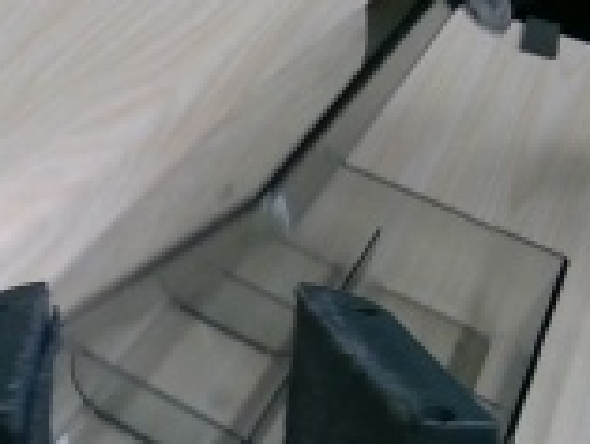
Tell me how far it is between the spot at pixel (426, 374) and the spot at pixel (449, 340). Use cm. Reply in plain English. The real-world distance between the spot at pixel (426, 374) and the spot at pixel (449, 340) is approximately 24.4cm.
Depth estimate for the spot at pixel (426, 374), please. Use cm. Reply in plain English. Seen from the camera, the spot at pixel (426, 374) lies at a depth of 8.3cm.
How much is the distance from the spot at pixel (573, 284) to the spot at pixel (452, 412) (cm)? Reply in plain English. The spot at pixel (452, 412) lies at a distance from the spot at pixel (573, 284) of about 31.1cm.
